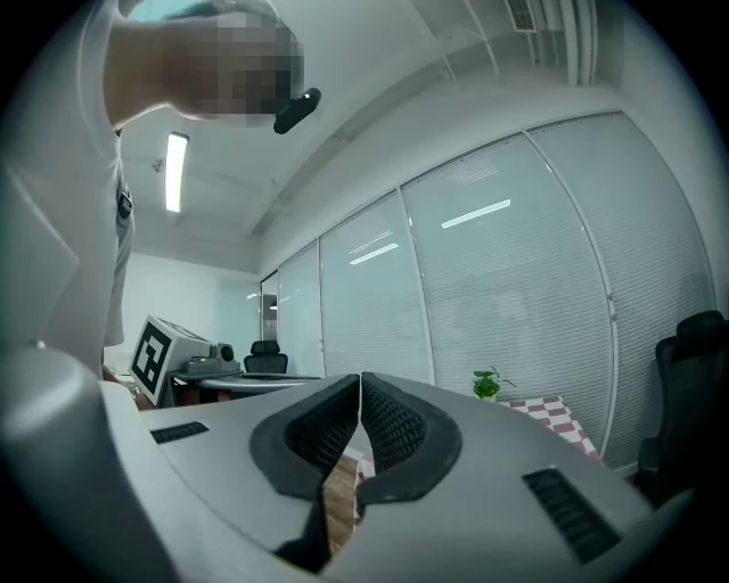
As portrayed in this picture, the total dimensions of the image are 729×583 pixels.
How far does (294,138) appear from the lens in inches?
65.51

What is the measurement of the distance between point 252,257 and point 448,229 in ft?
11.94

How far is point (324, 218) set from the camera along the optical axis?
1939 mm

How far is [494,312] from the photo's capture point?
0.84 metres

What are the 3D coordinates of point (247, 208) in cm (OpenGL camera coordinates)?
(-211.5, 142.4, -258.7)

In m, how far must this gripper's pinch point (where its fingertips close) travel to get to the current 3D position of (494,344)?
1.06

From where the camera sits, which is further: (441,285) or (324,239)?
(324,239)

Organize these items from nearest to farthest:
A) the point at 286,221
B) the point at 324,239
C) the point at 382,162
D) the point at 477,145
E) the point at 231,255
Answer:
the point at 477,145
the point at 382,162
the point at 324,239
the point at 286,221
the point at 231,255

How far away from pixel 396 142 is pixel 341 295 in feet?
5.28

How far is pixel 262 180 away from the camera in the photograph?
2.14 m

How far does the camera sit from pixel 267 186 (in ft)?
7.21

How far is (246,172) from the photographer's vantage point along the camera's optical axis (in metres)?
1.93

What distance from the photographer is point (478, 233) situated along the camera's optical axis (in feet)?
3.04

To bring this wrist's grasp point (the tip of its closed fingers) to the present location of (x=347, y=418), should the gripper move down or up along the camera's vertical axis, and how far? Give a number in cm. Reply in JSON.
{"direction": "down", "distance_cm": 2.3}

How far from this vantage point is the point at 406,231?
49.42 inches

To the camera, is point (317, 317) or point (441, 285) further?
point (317, 317)

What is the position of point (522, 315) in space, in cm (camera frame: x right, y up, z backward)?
(85.2, -15.3, -73.7)

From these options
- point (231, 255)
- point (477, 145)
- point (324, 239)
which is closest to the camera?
point (477, 145)

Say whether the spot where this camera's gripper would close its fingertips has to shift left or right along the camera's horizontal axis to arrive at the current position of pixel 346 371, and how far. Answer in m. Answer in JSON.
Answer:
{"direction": "left", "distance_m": 0.160}

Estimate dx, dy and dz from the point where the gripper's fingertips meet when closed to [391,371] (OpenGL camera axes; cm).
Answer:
(20.0, -57.3, -109.2)

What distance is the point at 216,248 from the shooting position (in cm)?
272.1

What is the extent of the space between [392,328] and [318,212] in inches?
66.39

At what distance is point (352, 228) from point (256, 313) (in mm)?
2653

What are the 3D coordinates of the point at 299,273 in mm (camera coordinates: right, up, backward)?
(-874, 186, -2180)

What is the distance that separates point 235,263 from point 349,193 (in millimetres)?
2757

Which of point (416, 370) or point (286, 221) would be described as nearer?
point (416, 370)

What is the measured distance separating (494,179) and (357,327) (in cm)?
152.3
